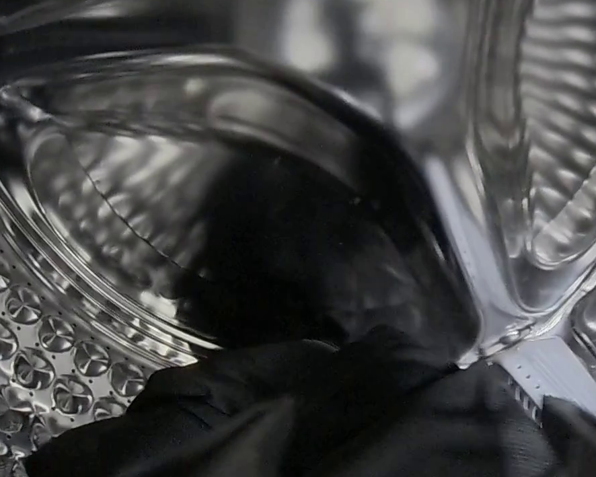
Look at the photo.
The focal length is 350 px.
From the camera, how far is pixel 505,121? 14.7 centimeters
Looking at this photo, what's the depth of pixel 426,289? 22.2 centimeters
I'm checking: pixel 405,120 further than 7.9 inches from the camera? nope
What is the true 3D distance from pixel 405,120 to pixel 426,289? 12.1 centimeters
